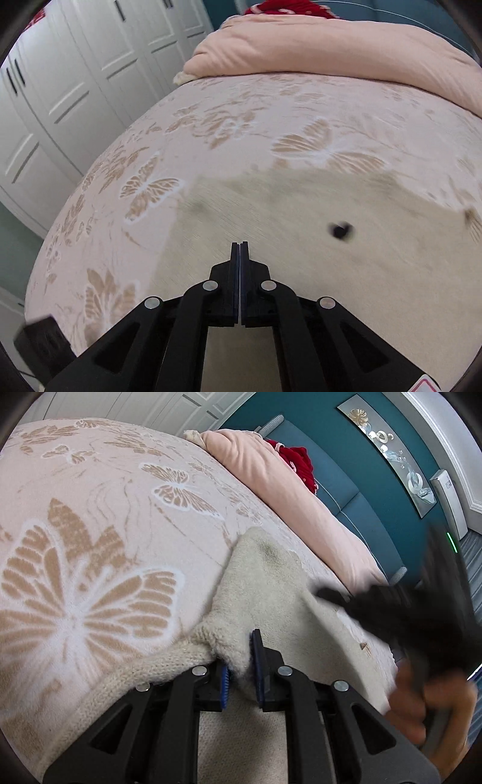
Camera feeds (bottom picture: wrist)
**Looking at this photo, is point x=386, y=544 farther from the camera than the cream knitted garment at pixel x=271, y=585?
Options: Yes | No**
Yes

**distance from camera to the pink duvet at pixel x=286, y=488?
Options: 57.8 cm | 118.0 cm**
57.8 cm

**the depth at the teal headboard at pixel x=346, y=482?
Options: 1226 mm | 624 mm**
1226 mm

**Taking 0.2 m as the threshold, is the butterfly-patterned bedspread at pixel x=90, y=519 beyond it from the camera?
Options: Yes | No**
No

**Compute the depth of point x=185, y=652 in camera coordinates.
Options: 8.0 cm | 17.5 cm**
8.0 cm

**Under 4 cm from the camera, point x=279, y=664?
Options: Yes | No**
No

